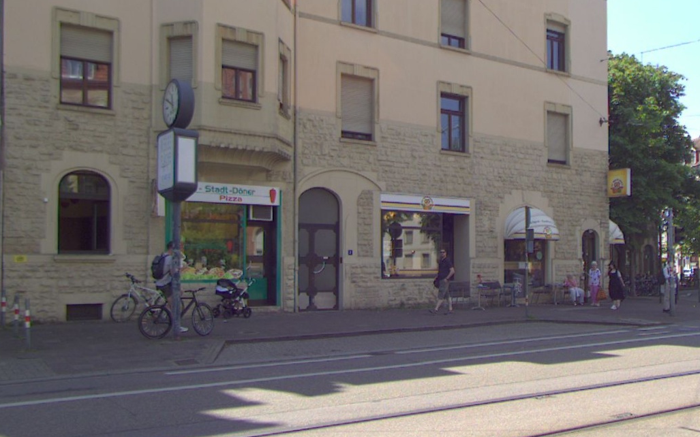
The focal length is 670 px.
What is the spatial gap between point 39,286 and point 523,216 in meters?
12.8

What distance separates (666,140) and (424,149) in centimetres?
2399

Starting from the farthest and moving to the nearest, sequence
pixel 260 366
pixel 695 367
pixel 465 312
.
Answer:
1. pixel 465 312
2. pixel 260 366
3. pixel 695 367

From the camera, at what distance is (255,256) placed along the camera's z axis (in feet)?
64.9

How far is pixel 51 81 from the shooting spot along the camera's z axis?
677 inches

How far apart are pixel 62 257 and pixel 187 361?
6879 millimetres

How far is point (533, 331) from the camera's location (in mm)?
15862

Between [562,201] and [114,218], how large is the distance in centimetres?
1613

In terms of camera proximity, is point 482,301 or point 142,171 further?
point 482,301

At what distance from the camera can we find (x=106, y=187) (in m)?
17.6

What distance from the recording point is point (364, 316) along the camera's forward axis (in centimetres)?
1747

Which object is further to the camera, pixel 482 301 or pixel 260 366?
pixel 482 301

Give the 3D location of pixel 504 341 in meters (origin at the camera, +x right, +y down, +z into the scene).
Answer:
(3.25, 2.49, 13.78)

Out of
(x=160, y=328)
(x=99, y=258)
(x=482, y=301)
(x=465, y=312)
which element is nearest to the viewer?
(x=160, y=328)

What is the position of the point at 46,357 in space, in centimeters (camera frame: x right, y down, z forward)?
(-501, 224, 1163)

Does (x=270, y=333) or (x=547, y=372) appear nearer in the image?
(x=547, y=372)

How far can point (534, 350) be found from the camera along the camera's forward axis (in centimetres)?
1171

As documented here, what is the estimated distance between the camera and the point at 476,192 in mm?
23332

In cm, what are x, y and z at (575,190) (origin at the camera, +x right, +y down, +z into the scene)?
(890, -105, 2574)

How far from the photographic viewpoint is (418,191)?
22.1 metres

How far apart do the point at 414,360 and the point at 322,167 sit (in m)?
10.5

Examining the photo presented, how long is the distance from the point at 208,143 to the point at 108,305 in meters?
4.63

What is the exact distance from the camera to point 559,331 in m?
15.9
